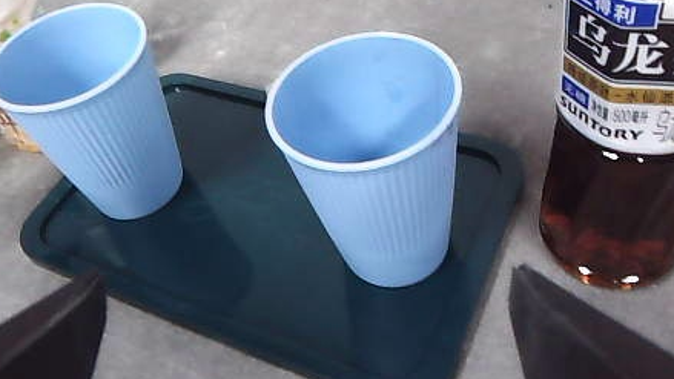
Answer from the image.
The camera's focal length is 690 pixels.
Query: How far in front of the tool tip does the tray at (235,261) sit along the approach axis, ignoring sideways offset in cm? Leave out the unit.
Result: 21.3
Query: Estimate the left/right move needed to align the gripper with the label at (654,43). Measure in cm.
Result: 11.0 right
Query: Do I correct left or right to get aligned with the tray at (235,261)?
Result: left
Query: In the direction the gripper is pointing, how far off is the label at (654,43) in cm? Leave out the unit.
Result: 11.1
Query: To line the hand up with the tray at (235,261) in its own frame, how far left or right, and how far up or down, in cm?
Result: 3.9 left, 12.9 down
